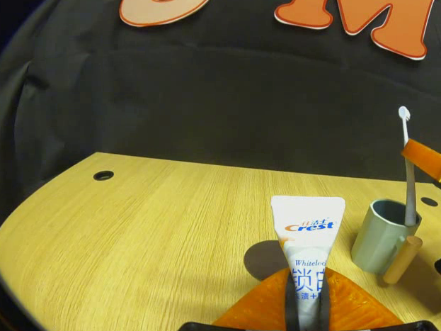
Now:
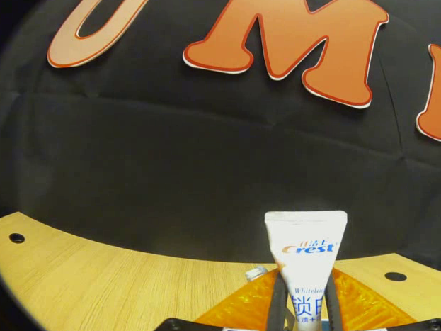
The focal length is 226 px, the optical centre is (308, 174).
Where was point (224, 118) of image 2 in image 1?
[311, 61]
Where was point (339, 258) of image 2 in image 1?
[387, 177]
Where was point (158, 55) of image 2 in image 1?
[252, 13]
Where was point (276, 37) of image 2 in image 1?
[350, 3]
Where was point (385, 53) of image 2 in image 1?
[438, 18]
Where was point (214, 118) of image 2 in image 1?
[304, 61]
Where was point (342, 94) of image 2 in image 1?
[402, 48]
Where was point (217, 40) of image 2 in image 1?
[302, 3]
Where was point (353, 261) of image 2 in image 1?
[397, 183]
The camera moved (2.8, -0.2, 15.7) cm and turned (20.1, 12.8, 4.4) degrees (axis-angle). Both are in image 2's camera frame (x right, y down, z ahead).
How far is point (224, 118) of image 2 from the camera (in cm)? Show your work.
Match in image 1: (311, 61)
Lens distortion: too large to triangulate
Depth by eye ≈ 36.5 cm
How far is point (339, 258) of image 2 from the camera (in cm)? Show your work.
Match in image 1: (387, 177)
Lens distortion: too large to triangulate
Depth by eye ≈ 56.8 cm
